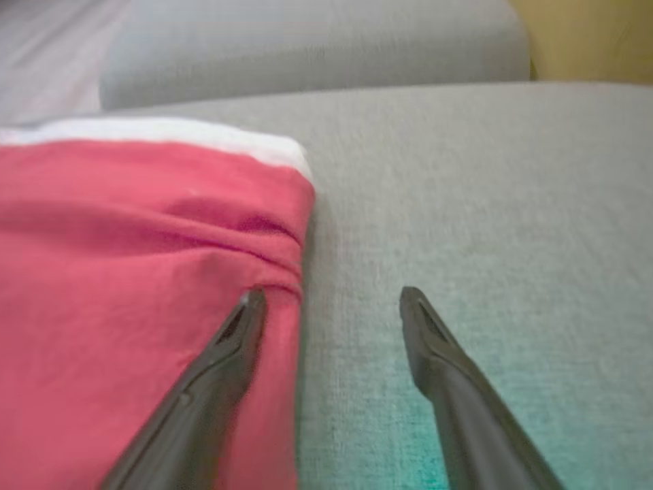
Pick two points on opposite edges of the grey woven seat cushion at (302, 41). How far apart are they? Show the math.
Real span ≈ 51.5 cm
Endpoints: (108, 55), (522, 26)
Apparent span = sqrt((522 - 108)^2 + (55 - 26)^2) = 415 px
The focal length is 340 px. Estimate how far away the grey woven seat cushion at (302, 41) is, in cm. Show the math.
Distance = focal length * real span / apparent span = 340 * 51.5 / 415 = 42.2 cm
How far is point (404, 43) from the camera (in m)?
0.38
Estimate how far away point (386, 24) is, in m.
0.38
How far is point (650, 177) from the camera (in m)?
0.17
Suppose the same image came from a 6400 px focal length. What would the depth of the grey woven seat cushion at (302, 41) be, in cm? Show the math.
Distance = focal length * real span / apparent span = 6400 * 51.5 / 415 = 794.2 cm
